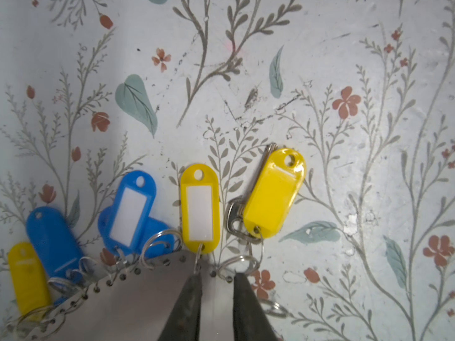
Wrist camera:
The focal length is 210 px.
When shrinking the frame from the left edge only, which survives the crop longest, the yellow key @ (28, 275) or the glossy yellow tag @ (282, 177)?
[a] the glossy yellow tag
[b] the yellow key
[a]
Which of the glossy yellow tag @ (282, 177) or the yellow key @ (28, 275) leaves more empty space between itself and the top of the image?
[a] the yellow key
[b] the glossy yellow tag
[a]
Knock the yellow key @ (28, 275) into the glossy yellow tag @ (282, 177): which way does the glossy yellow tag @ (282, 177) go on camera, left or right?
[a] right
[b] left
[a]
Reading the image from its top edge downward, does the glossy yellow tag @ (282, 177) come after the yellow key @ (28, 275)?
[a] yes
[b] no
[b]
